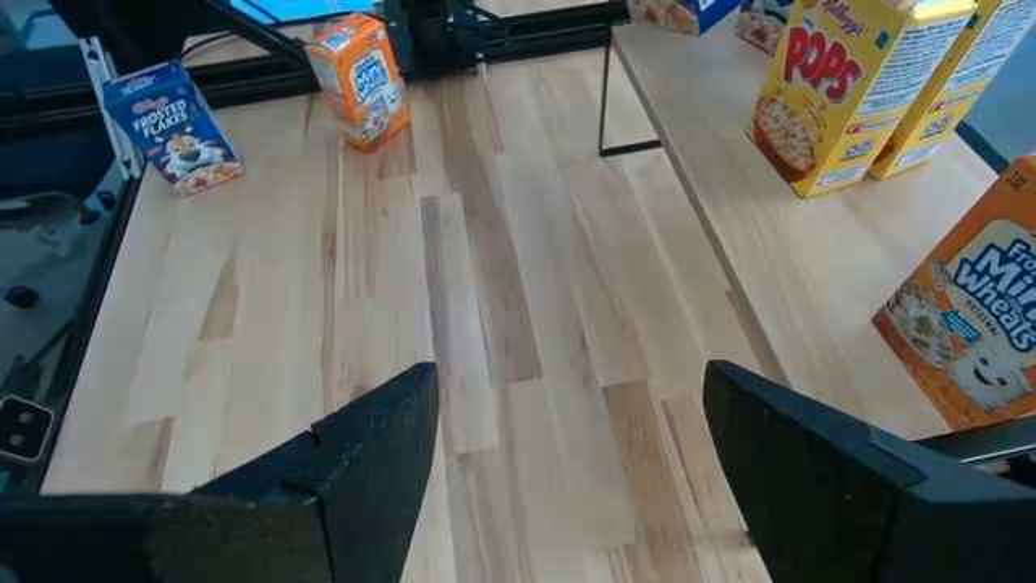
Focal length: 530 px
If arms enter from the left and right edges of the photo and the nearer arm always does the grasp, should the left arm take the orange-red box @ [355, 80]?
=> yes
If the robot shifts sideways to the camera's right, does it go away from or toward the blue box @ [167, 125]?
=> away from
